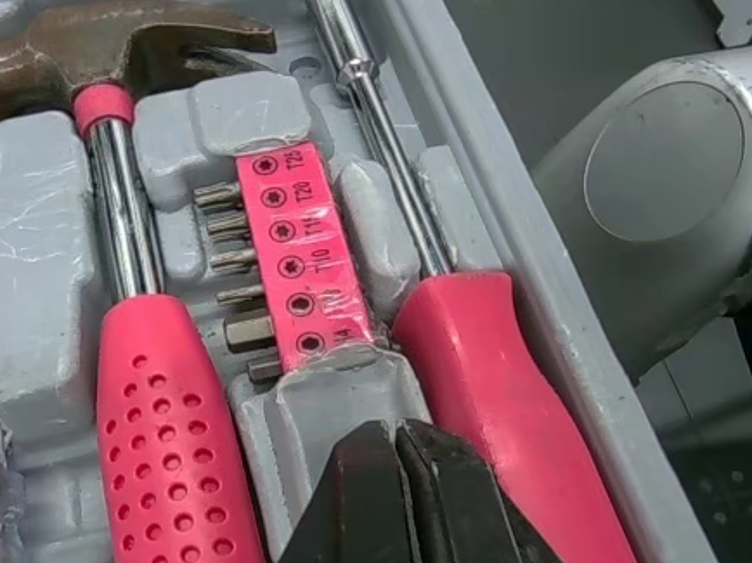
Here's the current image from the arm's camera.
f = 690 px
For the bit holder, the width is 1.6 cm.
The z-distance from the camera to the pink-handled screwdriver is 10.1 cm.
